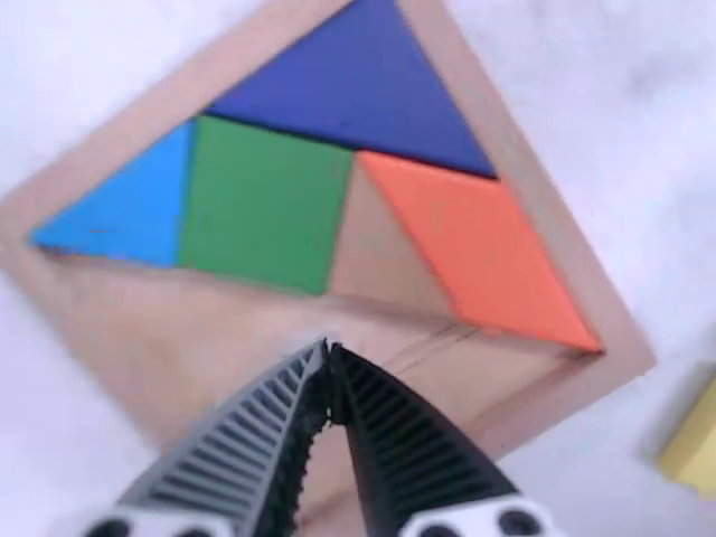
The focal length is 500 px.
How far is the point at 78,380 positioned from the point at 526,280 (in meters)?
0.115

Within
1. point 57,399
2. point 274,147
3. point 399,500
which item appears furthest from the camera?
point 57,399

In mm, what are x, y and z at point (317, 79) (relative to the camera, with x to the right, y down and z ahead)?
(-9, -41, 109)

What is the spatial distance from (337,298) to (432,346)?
27 mm

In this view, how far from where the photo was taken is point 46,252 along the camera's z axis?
11.8 centimetres

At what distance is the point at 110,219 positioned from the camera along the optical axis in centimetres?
11.4

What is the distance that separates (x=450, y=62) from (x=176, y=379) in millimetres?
101

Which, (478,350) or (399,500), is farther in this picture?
(478,350)

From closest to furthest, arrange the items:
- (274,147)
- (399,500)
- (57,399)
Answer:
1. (399,500)
2. (274,147)
3. (57,399)

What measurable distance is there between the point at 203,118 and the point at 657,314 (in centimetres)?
11.9

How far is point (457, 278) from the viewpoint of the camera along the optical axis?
116 mm

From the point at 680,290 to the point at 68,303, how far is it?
15.0 centimetres

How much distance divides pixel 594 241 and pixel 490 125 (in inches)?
1.57

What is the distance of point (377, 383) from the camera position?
0.108 m

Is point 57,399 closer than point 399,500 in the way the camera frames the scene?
No

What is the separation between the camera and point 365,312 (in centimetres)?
12.5

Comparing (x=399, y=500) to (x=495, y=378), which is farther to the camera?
(x=495, y=378)

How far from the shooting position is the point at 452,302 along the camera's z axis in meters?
0.118

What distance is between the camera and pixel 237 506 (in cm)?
7.9

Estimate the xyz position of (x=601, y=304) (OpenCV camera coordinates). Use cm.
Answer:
(5.7, 0.8, 11.9)

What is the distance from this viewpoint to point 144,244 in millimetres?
114

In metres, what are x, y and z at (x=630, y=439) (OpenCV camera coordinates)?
(0.072, 0.044, 0.134)

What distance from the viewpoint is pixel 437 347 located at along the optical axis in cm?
12.7
